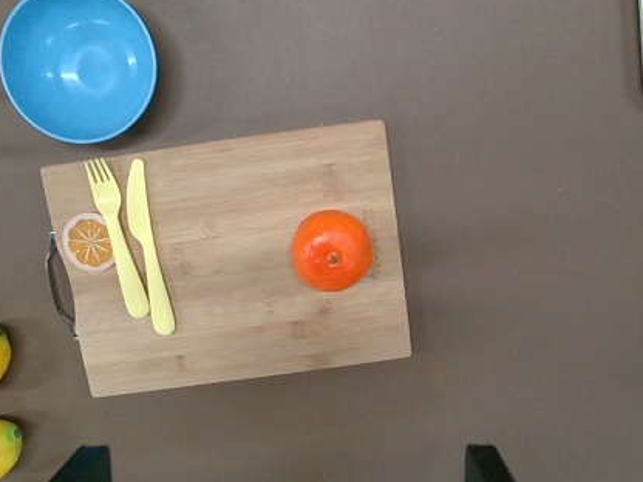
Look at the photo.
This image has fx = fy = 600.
[INFO] the orange at x=331, y=244 from gripper fingertips: 36 cm.
